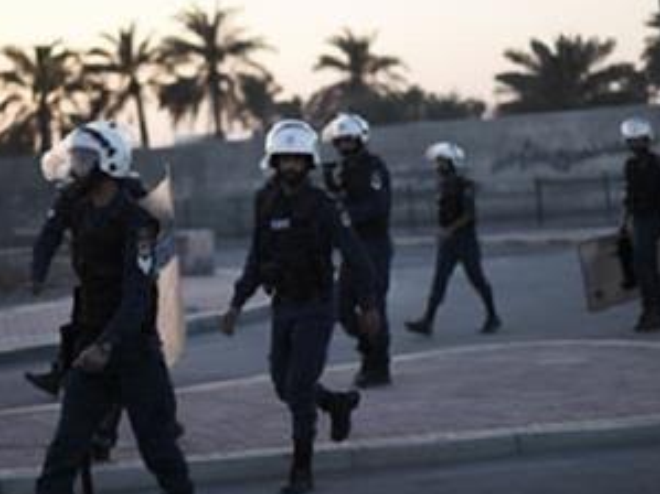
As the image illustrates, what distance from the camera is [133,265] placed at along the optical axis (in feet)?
19.9

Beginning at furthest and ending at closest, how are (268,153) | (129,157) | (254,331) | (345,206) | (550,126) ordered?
(550,126) → (254,331) → (345,206) → (268,153) → (129,157)

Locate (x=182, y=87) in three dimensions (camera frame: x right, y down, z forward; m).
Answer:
(-5.30, -5.73, 55.63)

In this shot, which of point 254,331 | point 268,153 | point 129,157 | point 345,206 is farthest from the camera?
point 254,331

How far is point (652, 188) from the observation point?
43.4ft

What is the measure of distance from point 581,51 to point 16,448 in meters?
44.7

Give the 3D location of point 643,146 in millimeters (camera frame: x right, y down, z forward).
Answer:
(2626, -843, 13130)

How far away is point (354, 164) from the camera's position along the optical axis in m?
11.0

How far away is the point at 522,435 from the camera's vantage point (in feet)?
27.9

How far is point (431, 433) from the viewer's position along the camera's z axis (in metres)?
8.70

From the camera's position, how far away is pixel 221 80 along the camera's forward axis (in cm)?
5572

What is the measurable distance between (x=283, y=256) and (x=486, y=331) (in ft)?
22.5

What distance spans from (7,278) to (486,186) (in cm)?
1552

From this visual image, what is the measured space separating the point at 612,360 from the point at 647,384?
121cm

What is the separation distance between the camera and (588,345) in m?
12.3

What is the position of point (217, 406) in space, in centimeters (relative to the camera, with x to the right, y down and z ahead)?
(-73, 103, 1009)

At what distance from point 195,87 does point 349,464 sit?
48.3m

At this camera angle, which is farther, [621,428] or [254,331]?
[254,331]

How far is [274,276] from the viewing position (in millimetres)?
7635

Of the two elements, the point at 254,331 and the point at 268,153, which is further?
the point at 254,331

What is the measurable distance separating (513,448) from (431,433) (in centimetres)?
49

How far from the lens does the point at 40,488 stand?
6062 mm

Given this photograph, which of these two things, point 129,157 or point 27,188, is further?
point 27,188
